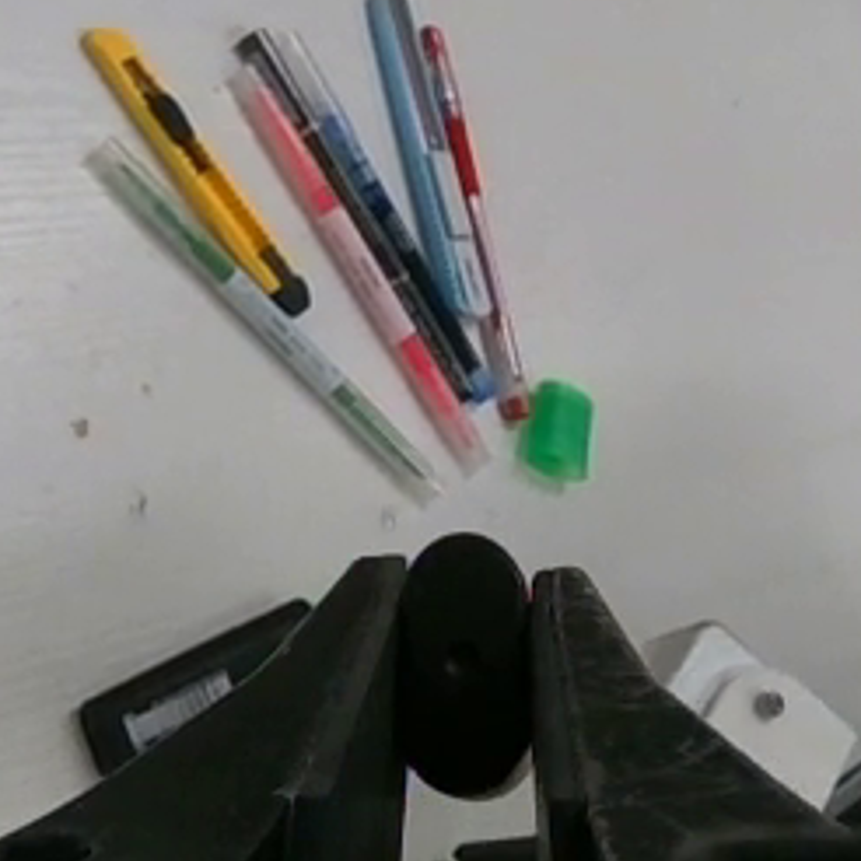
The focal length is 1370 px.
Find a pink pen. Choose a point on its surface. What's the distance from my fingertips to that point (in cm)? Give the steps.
Where the fingertips would meet: at (470, 589), depth ≈ 14.9 cm
Pink pen: at (246, 85), depth ≈ 44.4 cm
Forward = object depth − fingertip depth = 44.4 − 14.9 = 29.5 cm
Right of the fingertips ≈ -8.4 cm
Down from the fingertips ≈ -13.1 cm
Distance = √(forward² + right² + down²) = √(29.5² + (-8.4)² + (-13.1)²) = 33.4 cm
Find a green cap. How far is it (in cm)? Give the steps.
Pixel: (558, 439)
Edge pixels: (554, 481), (561, 383)
Apparent size = √((561 − 554)² + (481 − 383)²) = 98 px
True size ≈ 3.6 cm
Distance from the camera = focal length × true size ÷ apparent size = 1370 × 3.6 ÷ 98 = 50.3 cm
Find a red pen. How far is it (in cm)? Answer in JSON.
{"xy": [502, 351], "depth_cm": 49.5}
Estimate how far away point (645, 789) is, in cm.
8.5
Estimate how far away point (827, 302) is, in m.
0.688
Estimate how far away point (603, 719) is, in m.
0.098
